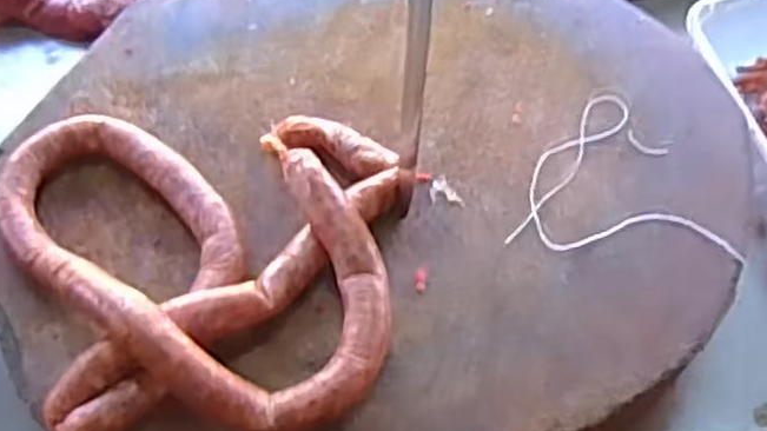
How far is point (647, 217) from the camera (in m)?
0.505
